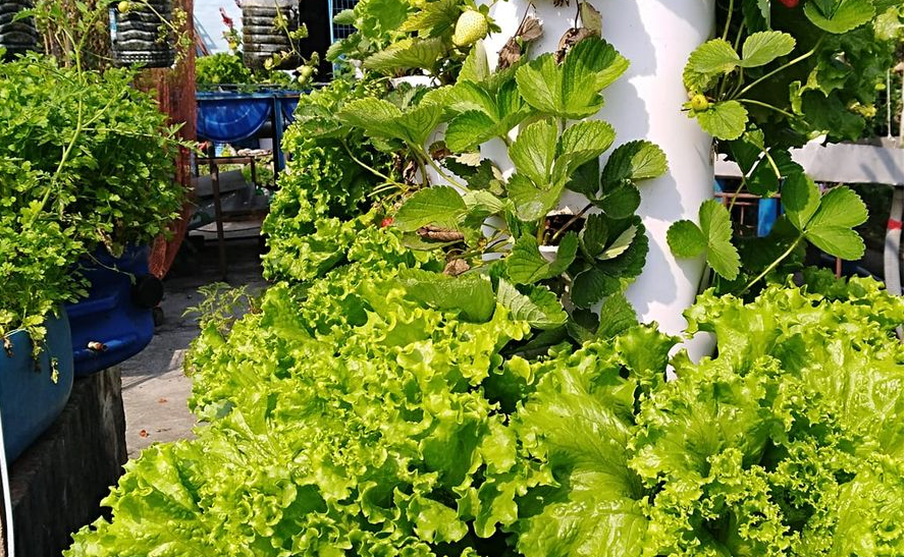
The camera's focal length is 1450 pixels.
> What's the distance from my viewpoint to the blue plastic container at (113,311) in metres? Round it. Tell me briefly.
Roughly 3.3 metres from the viewpoint.
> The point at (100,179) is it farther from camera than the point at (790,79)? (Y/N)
Y
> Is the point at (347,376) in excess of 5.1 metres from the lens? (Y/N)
N
